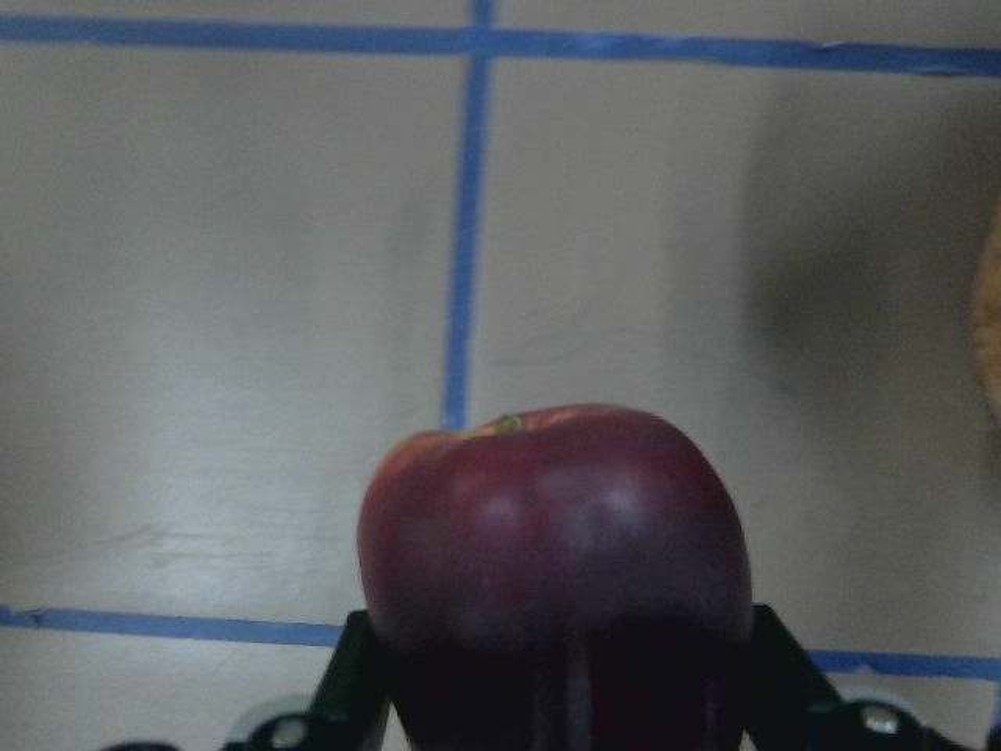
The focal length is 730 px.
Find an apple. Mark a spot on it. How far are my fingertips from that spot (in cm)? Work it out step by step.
Where the fingertips would meet: at (558, 639), depth: about 16.0 cm
Apple: at (554, 554), depth: about 14.0 cm
Forward = object depth - fingertip depth = 14.0 - 16.0 = -2.0 cm
Right of the fingertips: about -0.2 cm
Down from the fingertips: about -2.4 cm
Straight-line distance = sqrt(forward^2 + right^2 + down^2) = sqrt((-2.0)^2 + (-0.2)^2 + (-2.4)^2) = 3.1 cm
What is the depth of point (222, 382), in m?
0.29
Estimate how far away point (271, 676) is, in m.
0.31
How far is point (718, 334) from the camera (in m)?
0.28
